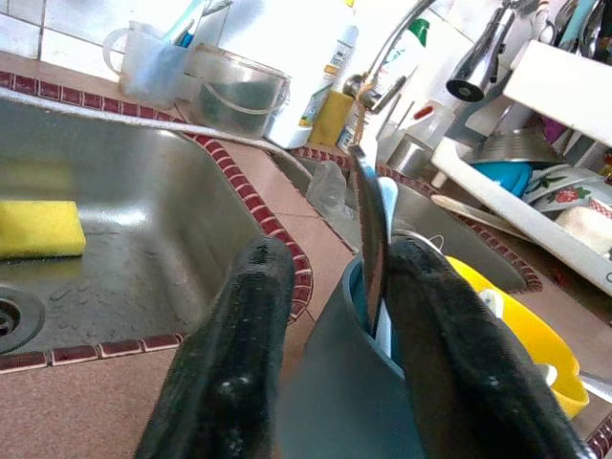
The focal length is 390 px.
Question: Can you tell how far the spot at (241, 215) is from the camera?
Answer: 39.9 centimeters

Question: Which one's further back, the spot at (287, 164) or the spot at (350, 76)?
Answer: the spot at (350, 76)

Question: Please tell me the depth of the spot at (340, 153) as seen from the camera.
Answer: 70.0 centimeters

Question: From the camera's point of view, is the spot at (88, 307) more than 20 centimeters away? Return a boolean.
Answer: true

